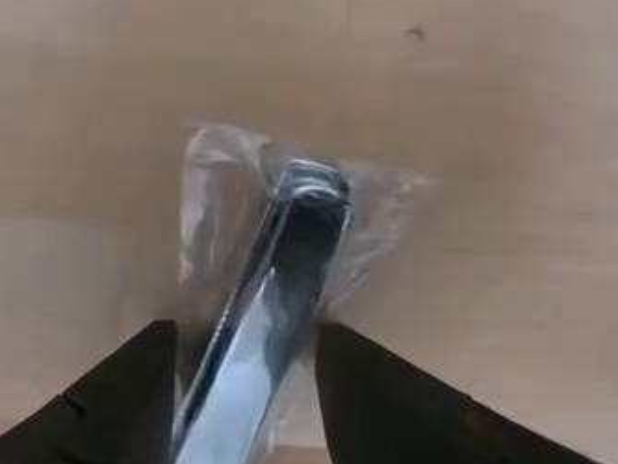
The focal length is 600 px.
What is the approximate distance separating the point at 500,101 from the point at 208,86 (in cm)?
4.4

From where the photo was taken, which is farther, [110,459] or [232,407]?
[232,407]

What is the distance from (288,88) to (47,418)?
0.057 m

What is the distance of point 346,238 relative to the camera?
10.1 cm

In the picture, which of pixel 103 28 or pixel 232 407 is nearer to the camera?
pixel 103 28

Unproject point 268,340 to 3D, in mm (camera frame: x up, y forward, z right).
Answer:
(-19, 105, -7)

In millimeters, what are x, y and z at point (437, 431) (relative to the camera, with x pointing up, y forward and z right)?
(-22, 70, 14)

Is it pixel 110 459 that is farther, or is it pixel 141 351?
pixel 141 351

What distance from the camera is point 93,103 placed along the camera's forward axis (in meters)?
0.086

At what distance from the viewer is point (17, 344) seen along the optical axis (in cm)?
10.4

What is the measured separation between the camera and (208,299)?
102 millimetres

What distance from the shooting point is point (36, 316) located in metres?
0.102

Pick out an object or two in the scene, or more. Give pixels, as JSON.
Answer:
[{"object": "clear-wrapped shiny metal nail clipper", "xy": [251, 349]}]

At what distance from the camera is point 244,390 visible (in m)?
0.108

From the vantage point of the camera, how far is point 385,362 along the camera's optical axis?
0.293 feet

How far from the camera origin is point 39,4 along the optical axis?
78mm

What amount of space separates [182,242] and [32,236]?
0.025m

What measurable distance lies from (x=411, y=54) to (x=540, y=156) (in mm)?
28
